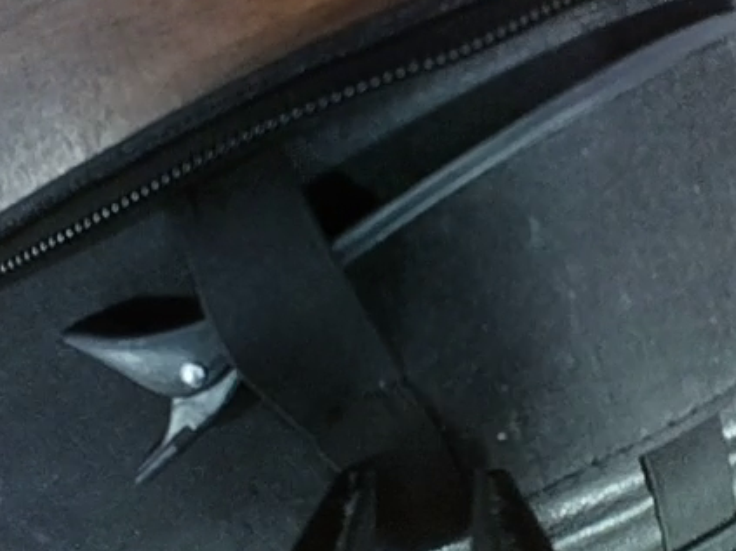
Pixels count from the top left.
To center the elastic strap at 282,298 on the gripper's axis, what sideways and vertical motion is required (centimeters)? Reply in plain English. Go 2.1 cm to the left and 3.8 cm up.
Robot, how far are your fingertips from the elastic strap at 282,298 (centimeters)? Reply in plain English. That's about 4.4 cm.
